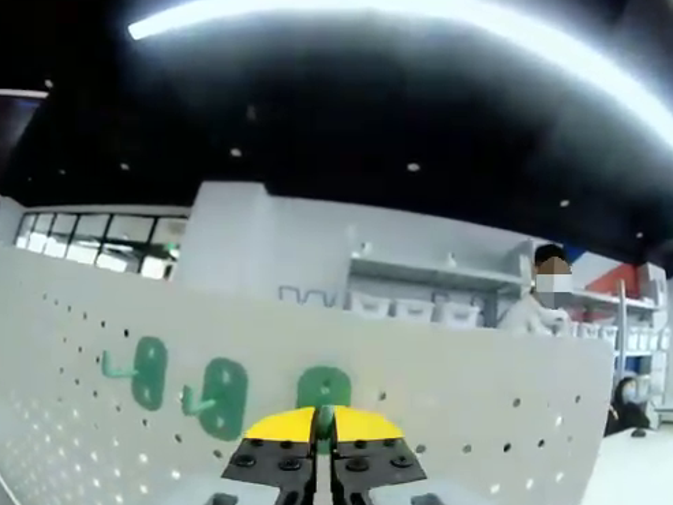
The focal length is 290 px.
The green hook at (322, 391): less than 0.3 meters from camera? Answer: Yes.
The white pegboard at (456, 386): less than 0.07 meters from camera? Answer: No.
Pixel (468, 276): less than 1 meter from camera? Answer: No.
